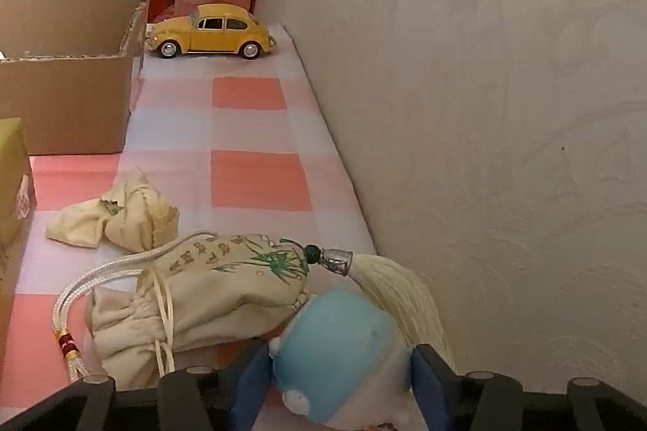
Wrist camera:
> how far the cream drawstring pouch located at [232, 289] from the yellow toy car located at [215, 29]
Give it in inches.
12
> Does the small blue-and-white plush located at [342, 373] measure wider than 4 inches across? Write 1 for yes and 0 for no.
0
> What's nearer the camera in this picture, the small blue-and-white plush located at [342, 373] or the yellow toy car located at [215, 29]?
small blue-and-white plush
